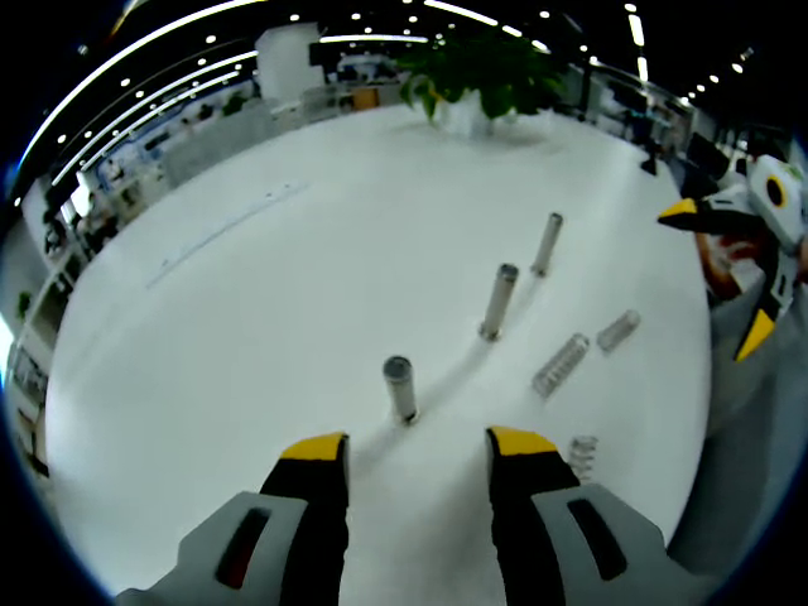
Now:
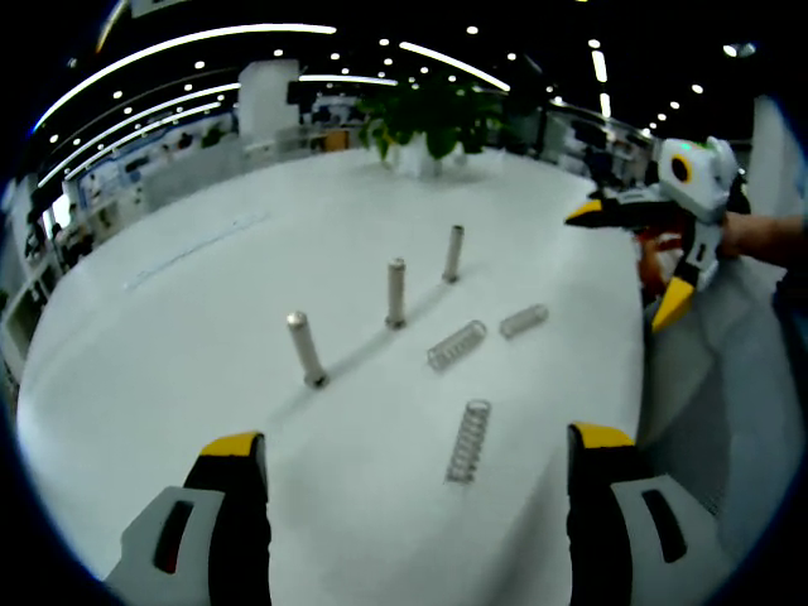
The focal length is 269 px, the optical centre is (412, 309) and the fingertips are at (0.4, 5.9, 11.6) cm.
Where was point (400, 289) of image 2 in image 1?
[507, 299]
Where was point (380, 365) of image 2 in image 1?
[480, 391]
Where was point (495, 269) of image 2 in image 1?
[580, 259]
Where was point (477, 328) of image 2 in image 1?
[581, 344]
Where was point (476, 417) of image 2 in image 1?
[583, 453]
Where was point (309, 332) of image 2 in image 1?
[411, 381]
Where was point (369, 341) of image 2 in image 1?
[462, 358]
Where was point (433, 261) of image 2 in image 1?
[507, 245]
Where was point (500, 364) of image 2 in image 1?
[601, 385]
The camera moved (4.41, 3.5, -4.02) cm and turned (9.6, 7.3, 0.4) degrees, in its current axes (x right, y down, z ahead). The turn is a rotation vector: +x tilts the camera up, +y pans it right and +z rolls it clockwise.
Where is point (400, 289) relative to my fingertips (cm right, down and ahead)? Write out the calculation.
Same point in image 1: (507, 299)
Lens distortion: small
With the camera's turn undone = (507, 299) rotated by (-9.6, -7.3, -0.4) degrees = (470, 343)
Shift in x = 470 - 400 = 70 px
Pixels from centre = 470 - 412 = 58 px
Depth = (focal length · move right - pixels from centre · move ahead) / shift = (269 · 4.41 - 58 · (-4.02)) / 70 = (1186.29 - (-233.16)) / 70 = 1419.45 / 70 = 20.3 cm
Right of the camera = (x - centre x) · depth / focal length = (400 - 412) · 20.3 / 269 = -0.9 cm
Down from the camera = (y - centre y) · depth / focal length = (289 - 309) · 20.3 / 269 = -1.5 cm
Offset = (right, down, depth) - fingertips = (-0.9, -1.5, 20.3) - (0.4, 5.9, 11.6) = (-1.3, -7.4, 8.7) cm
Between the fingers? no
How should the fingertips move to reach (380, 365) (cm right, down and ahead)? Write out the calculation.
Same point in image 1: (480, 391)
Lens distortion: small
With the camera's turn undone = (480, 391) rotated by (-9.6, -7.3, -0.4) degrees = (449, 440)
Shift in y = 440 - 365 = 75 px
Pixels from centre = 440 - 309 = 131 px
Depth = (focal length · move down - pixels from centre · move ahead) / shift = (269 · 3.5 - 131 · (-4.02)) / 75 = (941.5 - (-526.62)) / 75 = 1468.12 / 75 = 19.6 cm
Right of the camera = (x - centre x) · depth / focal length = (380 - 412) · 19.6 / 269 = -2.3 cm
Down from the camera = (y - centre y) · depth / focal length = (365 - 309) · 19.6 / 269 = 4.1 cm
Offset = (right, down, depth) - fingertips = (-2.3, 4.1, 19.6) - (0.4, 5.9, 11.6) = (-2.7, -1.8, 8.0) cm
Between the fingers? no
